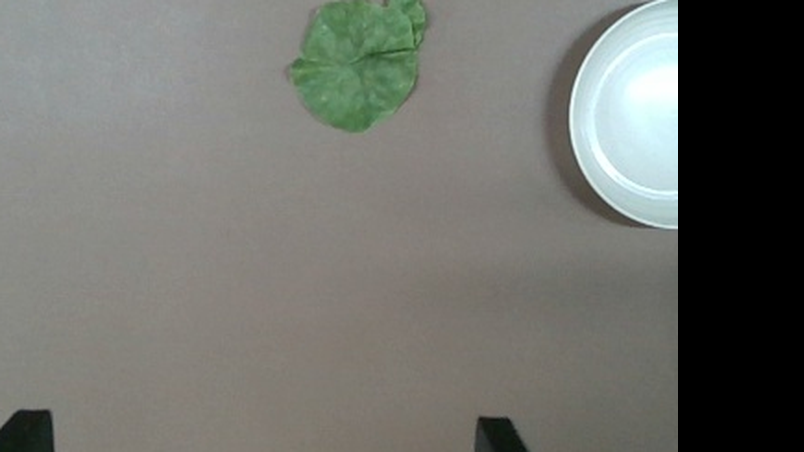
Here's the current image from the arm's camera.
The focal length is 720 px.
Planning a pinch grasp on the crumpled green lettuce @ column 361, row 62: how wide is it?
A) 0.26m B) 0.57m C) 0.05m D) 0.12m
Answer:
D)
